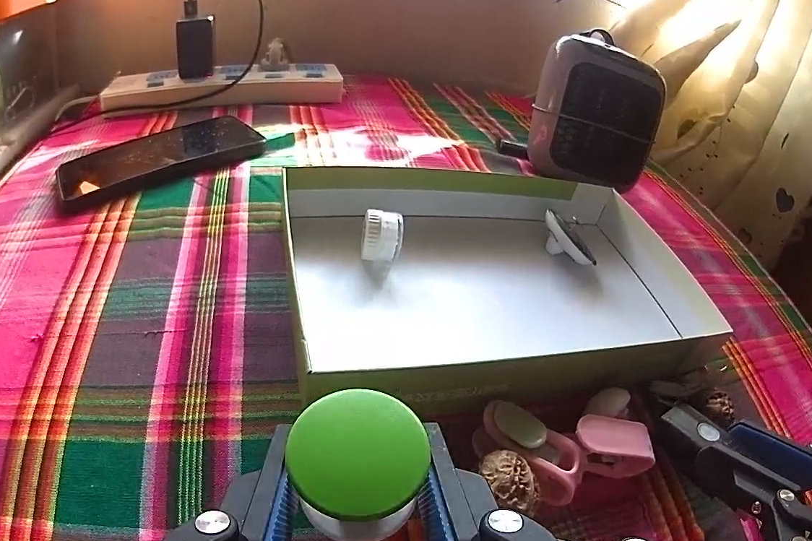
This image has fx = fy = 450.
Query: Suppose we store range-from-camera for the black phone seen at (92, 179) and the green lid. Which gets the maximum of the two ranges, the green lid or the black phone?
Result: the black phone
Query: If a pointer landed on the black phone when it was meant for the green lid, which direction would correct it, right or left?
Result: right
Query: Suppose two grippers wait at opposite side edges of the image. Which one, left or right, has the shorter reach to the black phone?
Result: left
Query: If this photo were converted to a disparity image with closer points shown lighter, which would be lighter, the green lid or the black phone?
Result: the green lid
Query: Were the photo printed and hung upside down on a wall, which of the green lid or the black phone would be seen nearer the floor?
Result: the black phone
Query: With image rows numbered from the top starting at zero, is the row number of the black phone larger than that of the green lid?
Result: no
